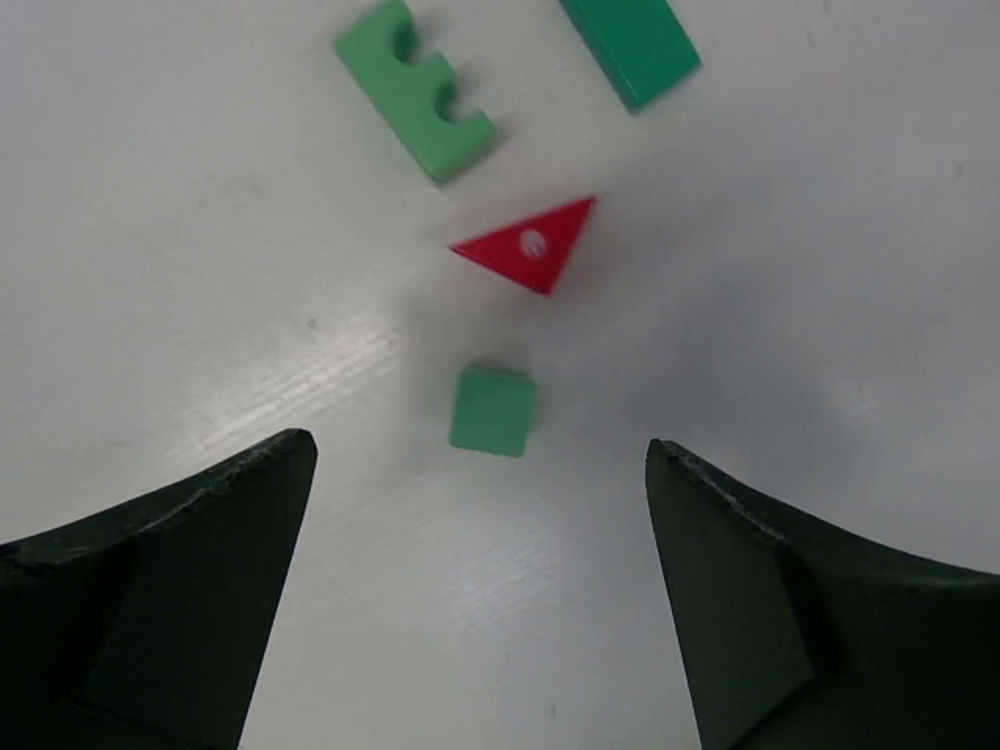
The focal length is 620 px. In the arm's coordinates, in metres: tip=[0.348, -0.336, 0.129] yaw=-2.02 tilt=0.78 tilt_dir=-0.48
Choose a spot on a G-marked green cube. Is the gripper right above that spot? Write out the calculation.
G-marked green cube: at (494, 402)
Where the gripper would land: (477, 401)
Gap right in the picture: about 0.007 m
Gap up in the picture: about 0.000 m
Picture right, in the arm's axes = (cos(yaw), sin(yaw)) = (cos(-2.02), sin(-2.02)) = (-0.434, -0.901)
Picture up, in the arm's axes = (-sin(yaw), cos(yaw)) = (0.901, -0.434)
Move = gap right * picture right + gap up * picture up = 0.007 * (-0.434, -0.901) + 0.000 * (0.901, -0.434) = (-0.003, -0.006) m
Goal = tip + move = (0.348, -0.336) + (-0.003, -0.006) = (0.345, -0.342) m
Distance to move = sqrt((-0.003)^2 + (-0.006)^2) = 0.007 m
Lined up (within 0.02 m)? 0.007 < 0.02, so yes
